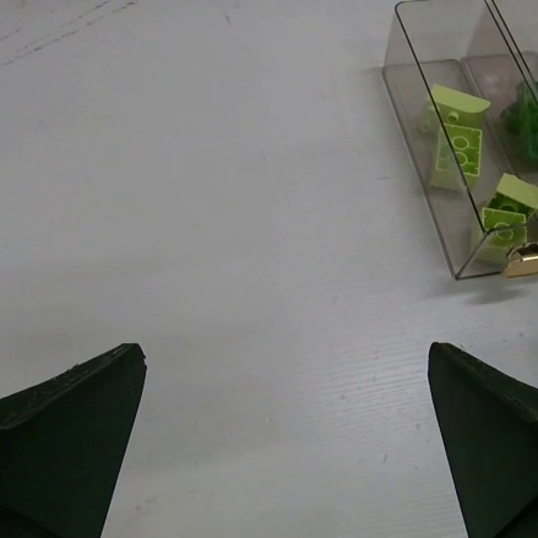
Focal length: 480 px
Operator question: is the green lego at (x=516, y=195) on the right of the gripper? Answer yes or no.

yes

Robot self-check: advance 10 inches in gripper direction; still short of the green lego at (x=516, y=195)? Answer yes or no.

no

